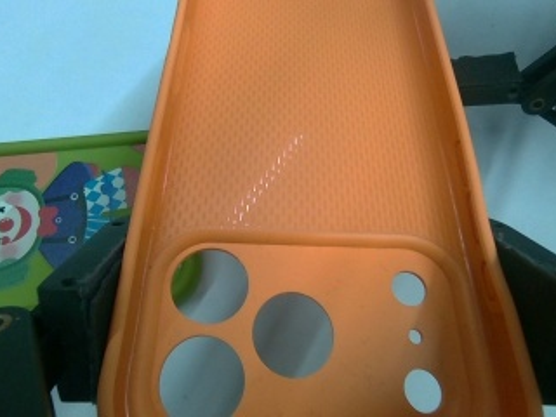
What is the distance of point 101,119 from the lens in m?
0.17

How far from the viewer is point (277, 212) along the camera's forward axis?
0.255ft

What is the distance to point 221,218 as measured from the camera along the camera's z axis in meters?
0.08

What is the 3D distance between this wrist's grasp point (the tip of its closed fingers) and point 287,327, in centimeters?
5.3

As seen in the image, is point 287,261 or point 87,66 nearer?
point 287,261

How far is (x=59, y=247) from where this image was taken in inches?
5.50

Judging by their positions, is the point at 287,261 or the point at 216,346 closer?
the point at 287,261

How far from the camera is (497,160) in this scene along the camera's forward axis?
0.19 metres

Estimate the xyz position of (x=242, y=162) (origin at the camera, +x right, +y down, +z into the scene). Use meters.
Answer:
(-0.008, -0.010, 0.083)

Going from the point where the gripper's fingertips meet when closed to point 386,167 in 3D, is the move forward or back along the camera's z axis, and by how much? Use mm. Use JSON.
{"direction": "back", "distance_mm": 28}

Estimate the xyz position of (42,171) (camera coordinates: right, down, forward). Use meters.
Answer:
(-0.097, -0.015, 0.151)

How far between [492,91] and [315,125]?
0.10 metres

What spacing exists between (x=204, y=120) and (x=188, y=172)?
0.01 metres

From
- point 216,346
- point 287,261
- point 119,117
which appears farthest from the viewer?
point 119,117

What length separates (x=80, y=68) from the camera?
0.604 ft

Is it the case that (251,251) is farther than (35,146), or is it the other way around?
(35,146)

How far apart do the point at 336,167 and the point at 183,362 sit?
0.10 meters

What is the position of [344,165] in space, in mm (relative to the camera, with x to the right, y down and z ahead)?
(15, -9, 84)

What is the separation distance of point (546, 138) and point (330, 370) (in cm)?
19.2

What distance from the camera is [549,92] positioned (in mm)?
138

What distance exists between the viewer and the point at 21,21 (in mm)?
192

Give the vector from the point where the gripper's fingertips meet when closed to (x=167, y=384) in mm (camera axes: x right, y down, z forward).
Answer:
(-47, 58, 23)

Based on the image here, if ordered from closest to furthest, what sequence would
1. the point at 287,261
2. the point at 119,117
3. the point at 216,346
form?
the point at 287,261, the point at 216,346, the point at 119,117

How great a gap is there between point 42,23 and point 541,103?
236 millimetres

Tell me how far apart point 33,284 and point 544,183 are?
227 mm

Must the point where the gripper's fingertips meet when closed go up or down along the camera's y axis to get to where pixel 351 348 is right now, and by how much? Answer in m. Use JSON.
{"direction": "down", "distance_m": 0.019}

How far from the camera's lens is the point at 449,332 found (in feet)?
0.23
